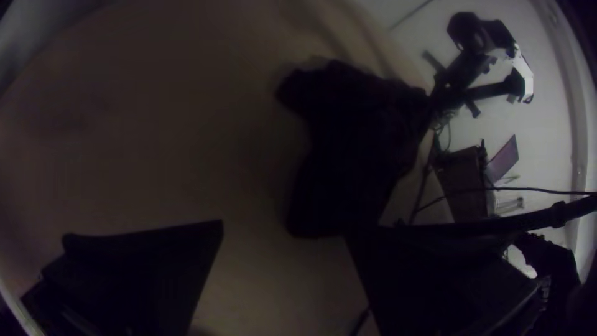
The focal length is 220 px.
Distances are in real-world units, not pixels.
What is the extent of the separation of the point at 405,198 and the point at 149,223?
467mm

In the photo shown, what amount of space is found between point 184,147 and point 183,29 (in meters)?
0.21

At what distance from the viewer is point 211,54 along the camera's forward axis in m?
0.29

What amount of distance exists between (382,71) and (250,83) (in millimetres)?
388

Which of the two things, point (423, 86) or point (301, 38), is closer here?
point (301, 38)

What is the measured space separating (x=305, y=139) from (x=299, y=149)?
0.83 inches

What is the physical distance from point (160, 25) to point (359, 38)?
19.20 inches

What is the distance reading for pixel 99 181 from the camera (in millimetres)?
188

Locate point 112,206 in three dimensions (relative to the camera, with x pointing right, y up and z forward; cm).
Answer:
(-20.1, -4.0, 19.2)

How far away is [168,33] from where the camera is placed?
25.9 centimetres

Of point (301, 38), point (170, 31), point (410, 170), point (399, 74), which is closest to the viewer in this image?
point (170, 31)

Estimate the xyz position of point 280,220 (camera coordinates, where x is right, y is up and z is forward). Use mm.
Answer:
(-4, -64, 281)

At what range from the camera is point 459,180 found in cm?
74.8

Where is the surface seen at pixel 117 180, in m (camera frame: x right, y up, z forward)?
(-0.198, -0.010, 0.200)

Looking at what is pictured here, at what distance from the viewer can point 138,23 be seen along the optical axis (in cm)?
23.6

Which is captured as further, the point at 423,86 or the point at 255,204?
the point at 423,86

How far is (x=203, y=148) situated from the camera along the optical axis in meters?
0.26

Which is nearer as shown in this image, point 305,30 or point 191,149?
point 191,149

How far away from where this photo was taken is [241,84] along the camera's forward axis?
297 millimetres

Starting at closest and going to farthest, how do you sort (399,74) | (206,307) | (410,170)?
(206,307) → (410,170) → (399,74)

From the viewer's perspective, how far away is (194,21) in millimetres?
282

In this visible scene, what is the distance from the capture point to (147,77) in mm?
236

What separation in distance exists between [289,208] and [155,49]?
0.32 m
